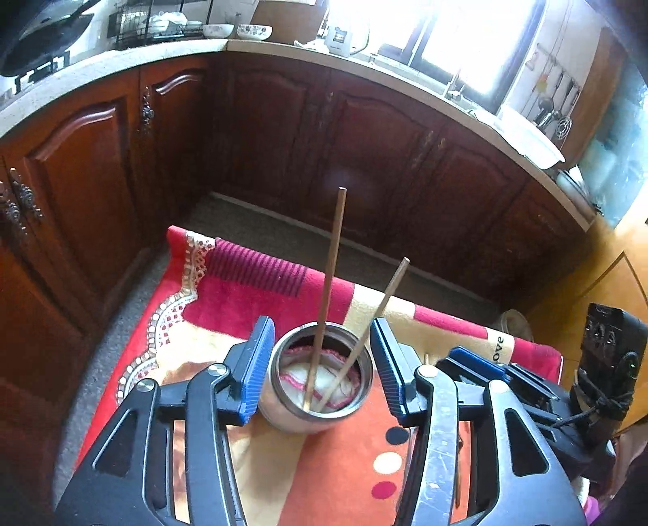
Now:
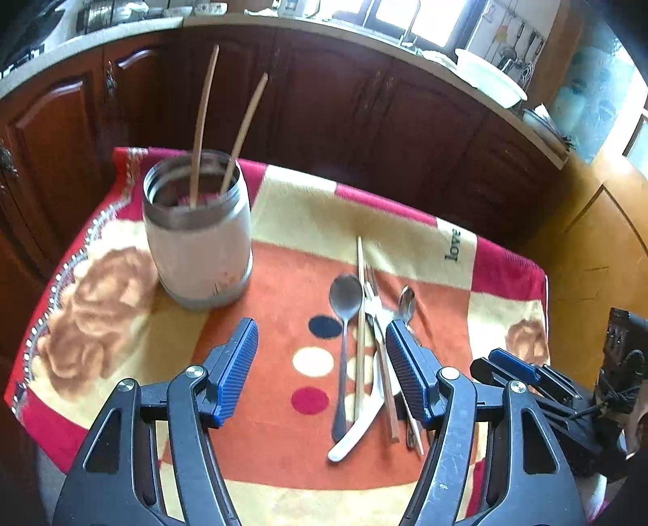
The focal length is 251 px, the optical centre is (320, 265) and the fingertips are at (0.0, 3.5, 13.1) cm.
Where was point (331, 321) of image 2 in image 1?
[402, 431]
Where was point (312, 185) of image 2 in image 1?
[394, 309]
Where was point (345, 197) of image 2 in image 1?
[422, 321]
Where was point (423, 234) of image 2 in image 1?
[475, 347]
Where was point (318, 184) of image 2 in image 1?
[400, 307]
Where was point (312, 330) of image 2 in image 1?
[388, 440]
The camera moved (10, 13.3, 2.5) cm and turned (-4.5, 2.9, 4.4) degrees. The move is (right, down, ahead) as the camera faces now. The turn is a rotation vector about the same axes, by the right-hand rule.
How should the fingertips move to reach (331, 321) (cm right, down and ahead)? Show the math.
In image 1: (402, 431)
Lens distortion: too large to triangulate
Depth by eye ≈ 27.1 cm
Right of the camera ≈ 1.2 cm
Down from the camera ≈ 6.2 cm
Offset = (right, down, depth) − fingertips = (1.2, 6.2, 27.1) − (0.0, 3.5, 13.1) = (1.2, 2.7, 14.0) cm
Between the fingers? no
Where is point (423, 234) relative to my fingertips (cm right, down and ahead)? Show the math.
In image 1: (475, 347)
Lens distortion: too large to triangulate
Depth by eye ≈ 33.7 cm
Right of the camera ≈ 14.7 cm
Down from the camera ≈ -4.4 cm
Offset = (right, down, depth) − fingertips = (14.7, -4.4, 33.7) − (0.0, 3.5, 13.1) = (14.7, -7.9, 20.6) cm
Between the fingers? no
